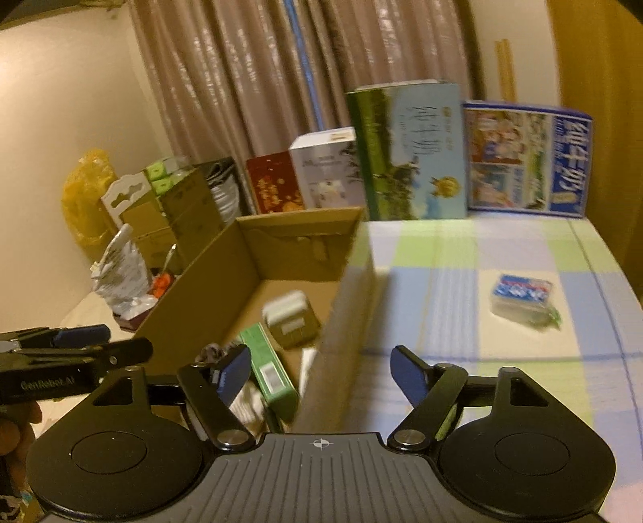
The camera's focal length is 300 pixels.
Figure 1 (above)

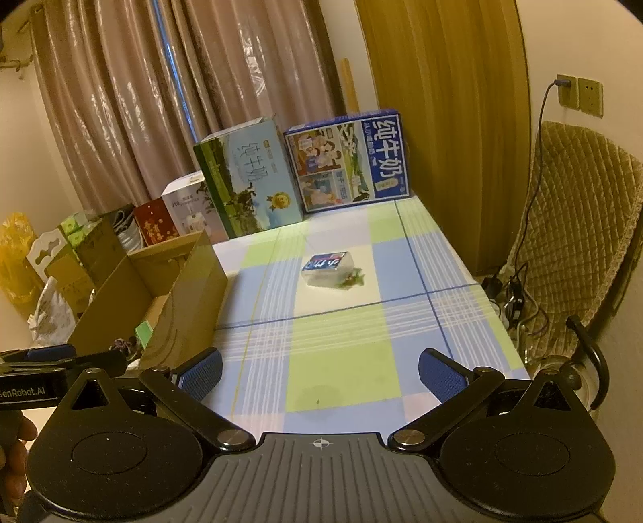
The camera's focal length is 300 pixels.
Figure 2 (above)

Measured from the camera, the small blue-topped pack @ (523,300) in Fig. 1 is 31.5 centimeters away.
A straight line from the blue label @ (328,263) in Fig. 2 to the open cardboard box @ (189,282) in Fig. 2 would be 23.6 centimeters long.
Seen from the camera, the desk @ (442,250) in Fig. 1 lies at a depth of 49.5 centimeters.
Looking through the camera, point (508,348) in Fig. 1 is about 31.3 centimeters away.
